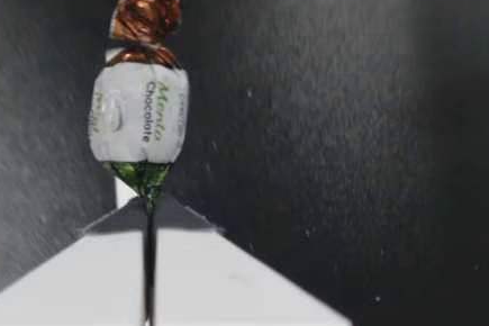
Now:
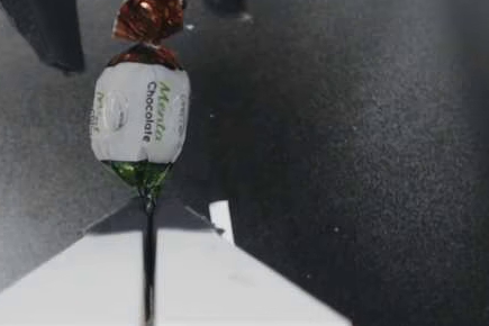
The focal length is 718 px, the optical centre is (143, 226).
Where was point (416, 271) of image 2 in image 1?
[334, 146]
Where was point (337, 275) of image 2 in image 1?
[248, 146]
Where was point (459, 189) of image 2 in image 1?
[389, 58]
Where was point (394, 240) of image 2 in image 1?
[313, 110]
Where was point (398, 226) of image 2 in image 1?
[319, 95]
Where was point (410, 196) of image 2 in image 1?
[336, 61]
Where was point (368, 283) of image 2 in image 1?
[280, 157]
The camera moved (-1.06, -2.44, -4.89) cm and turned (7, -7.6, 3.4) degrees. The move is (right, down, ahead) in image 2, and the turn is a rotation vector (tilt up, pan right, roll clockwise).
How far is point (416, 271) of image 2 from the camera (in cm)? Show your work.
In image 1: (334, 146)
Lens distortion: small
Without the rotation = (334, 146) rotated by (-7, 7.6, -3.4) degrees = (436, 218)
Disparity in y = 218 - 271 = -53 px
Pixels from centre = 218 - 226 = -8 px
Depth = (focal length × move down - pixels from centre × move ahead) / disparity = (718 × (-2.44) - (-8) × (-4.89)) / (-53) = (-1751.92 - 39.12) / (-53) = -1791.04 / (-53) = 33.8 cm
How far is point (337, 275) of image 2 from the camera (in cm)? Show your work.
In image 1: (248, 146)
Lens distortion: small
Without the rotation = (248, 146) rotated by (-7, 7.6, -3.4) degrees = (344, 224)
Disparity in y = 224 - 275 = -51 px
Pixels from centre = 224 - 226 = -2 px
Depth = (focal length × move down - pixels from centre × move ahead) / disparity = (718 × (-2.44) - (-2) × (-4.89)) / (-51) = (-1751.92 - 9.78) / (-51) = -1761.7 / (-51) = 34.5 cm
